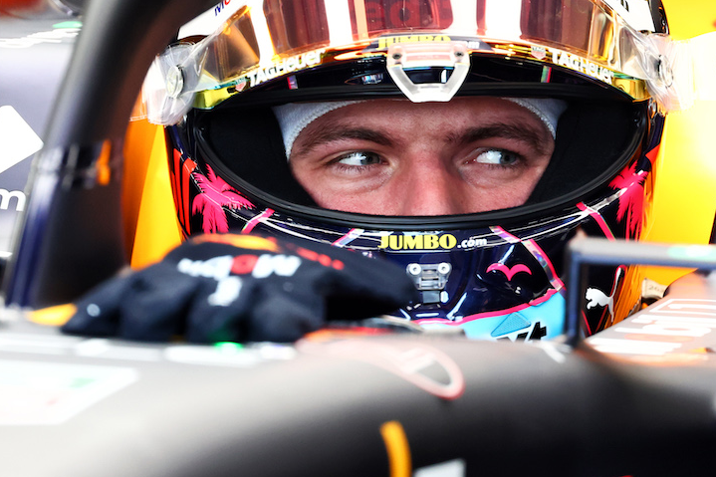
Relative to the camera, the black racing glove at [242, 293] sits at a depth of 32.4 inches.
